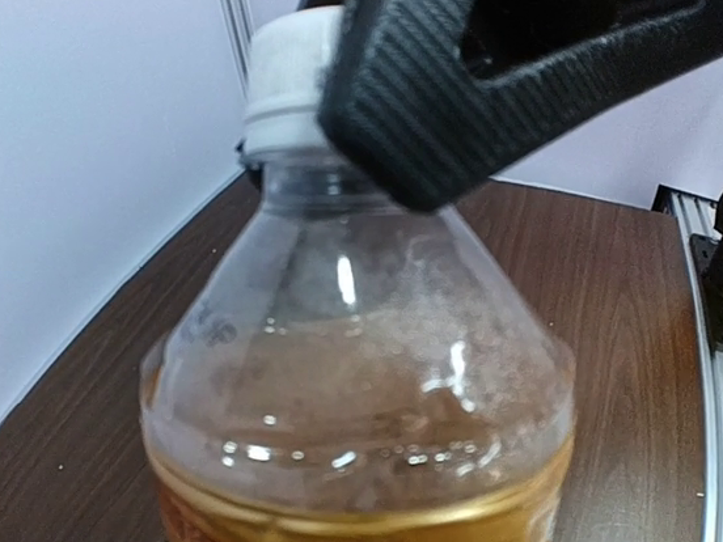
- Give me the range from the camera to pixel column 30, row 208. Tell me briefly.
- Its depth is about 16.8 in.
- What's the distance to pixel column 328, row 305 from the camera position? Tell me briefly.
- About 2.6 in from the camera.
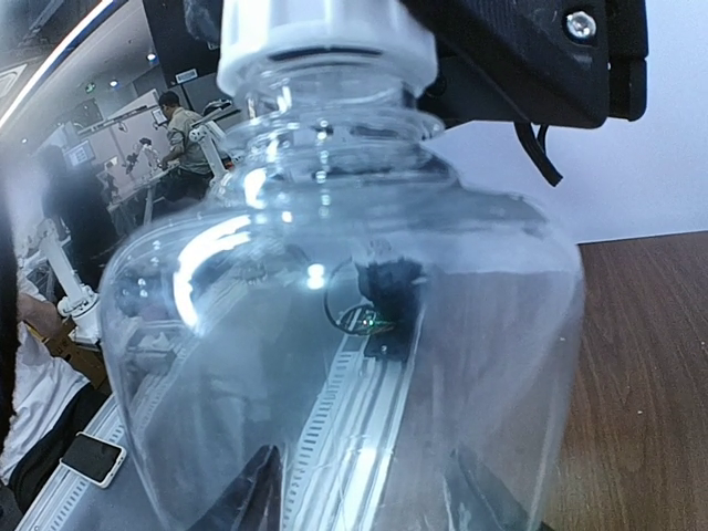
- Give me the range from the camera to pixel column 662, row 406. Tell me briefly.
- Its depth is about 12.2 in.
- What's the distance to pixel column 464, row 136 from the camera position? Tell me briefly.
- About 23.9 in from the camera.
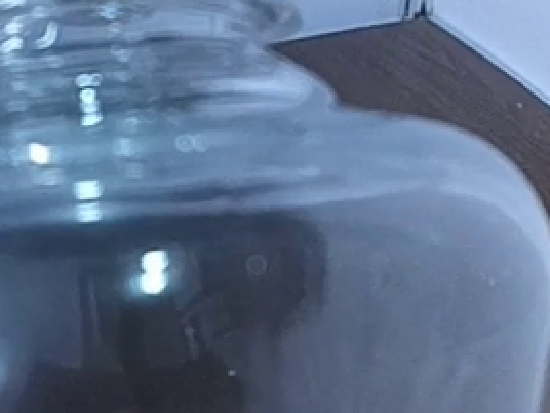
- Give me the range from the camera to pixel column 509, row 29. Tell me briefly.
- Its depth is about 28.5 in.
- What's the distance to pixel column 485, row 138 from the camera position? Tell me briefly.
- About 24.1 in from the camera.
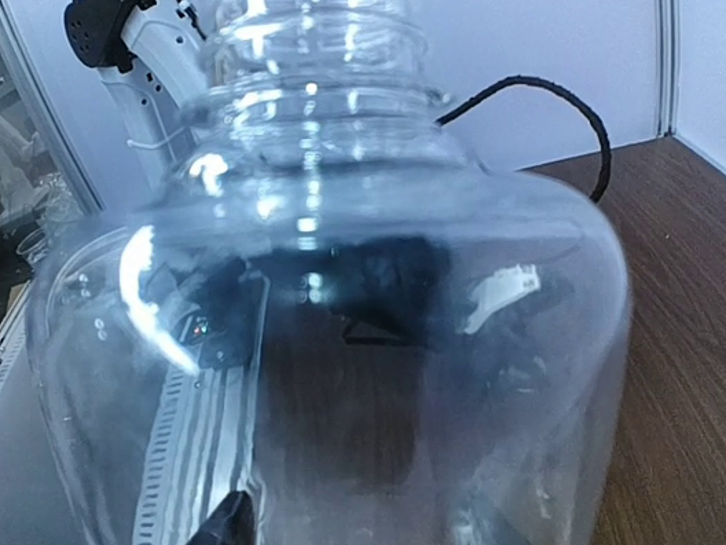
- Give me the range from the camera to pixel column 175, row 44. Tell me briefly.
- Its depth is about 11.9 in.
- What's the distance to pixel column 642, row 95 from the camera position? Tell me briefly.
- About 26.9 in from the camera.
